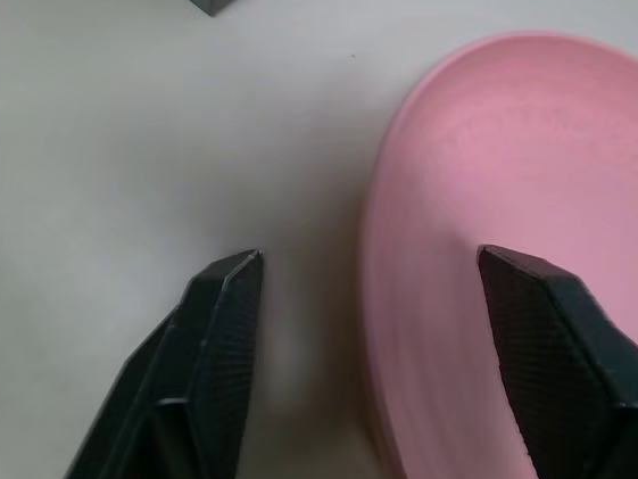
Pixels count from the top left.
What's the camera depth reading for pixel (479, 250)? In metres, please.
0.098
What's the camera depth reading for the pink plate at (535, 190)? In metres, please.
0.144
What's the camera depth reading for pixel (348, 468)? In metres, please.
0.089
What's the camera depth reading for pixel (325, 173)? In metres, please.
0.120
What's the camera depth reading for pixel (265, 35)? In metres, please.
0.134
